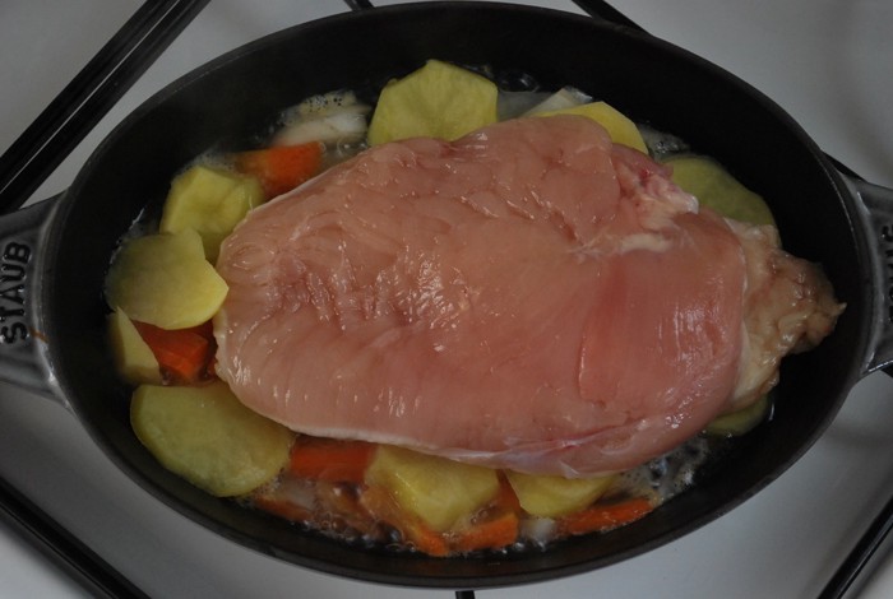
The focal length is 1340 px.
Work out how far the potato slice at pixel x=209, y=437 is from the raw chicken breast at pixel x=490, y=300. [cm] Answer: 11.4
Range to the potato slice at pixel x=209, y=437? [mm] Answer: 484
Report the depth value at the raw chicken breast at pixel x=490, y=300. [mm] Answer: 463
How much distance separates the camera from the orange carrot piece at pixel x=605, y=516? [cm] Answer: 49.9
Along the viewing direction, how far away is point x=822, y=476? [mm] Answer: 524
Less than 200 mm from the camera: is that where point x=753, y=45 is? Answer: no
